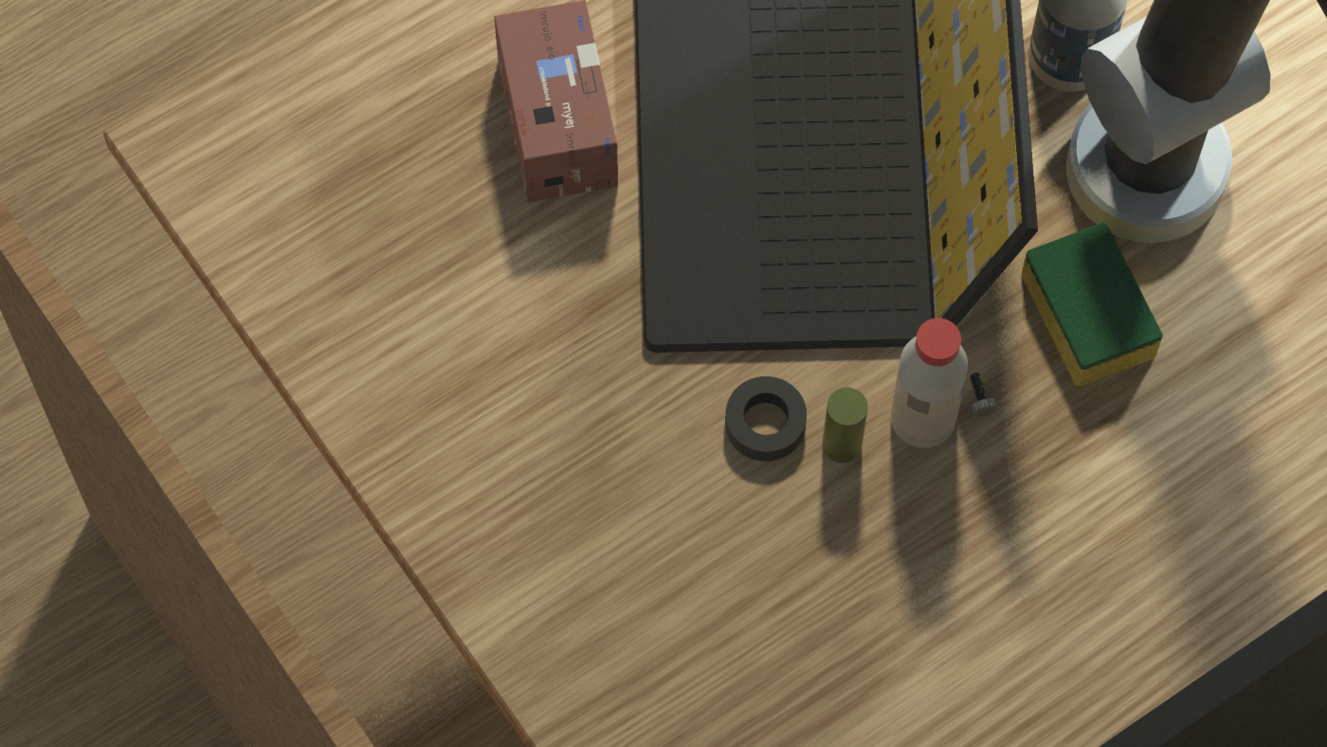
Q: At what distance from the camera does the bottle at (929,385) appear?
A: Around 2.33 metres
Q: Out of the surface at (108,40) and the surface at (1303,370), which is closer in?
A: The surface at (1303,370)
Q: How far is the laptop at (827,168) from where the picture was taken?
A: Around 2.49 metres
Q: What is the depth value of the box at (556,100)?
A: Around 2.45 metres
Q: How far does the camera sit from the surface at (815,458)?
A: Around 2.42 metres
